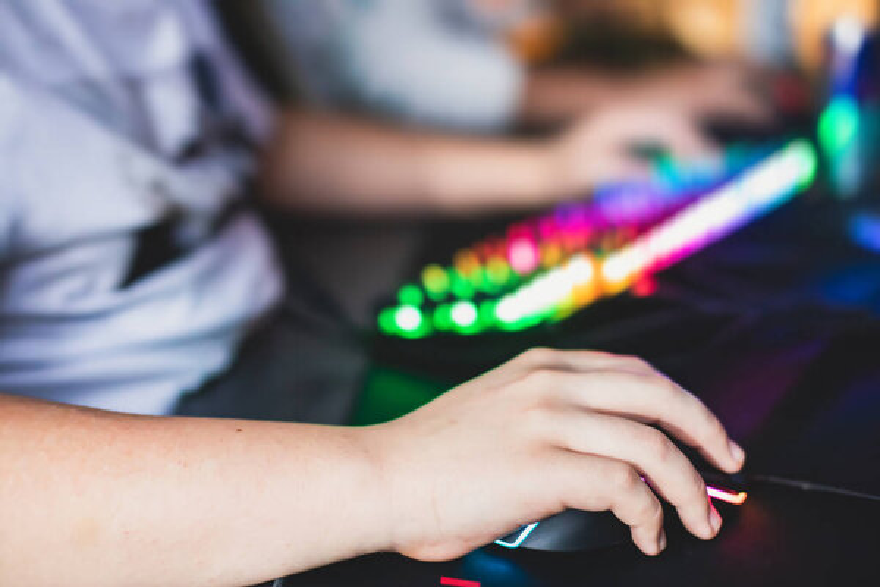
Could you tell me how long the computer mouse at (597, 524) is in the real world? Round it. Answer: about 0.12 metres
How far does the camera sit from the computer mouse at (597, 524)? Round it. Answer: about 0.55 metres
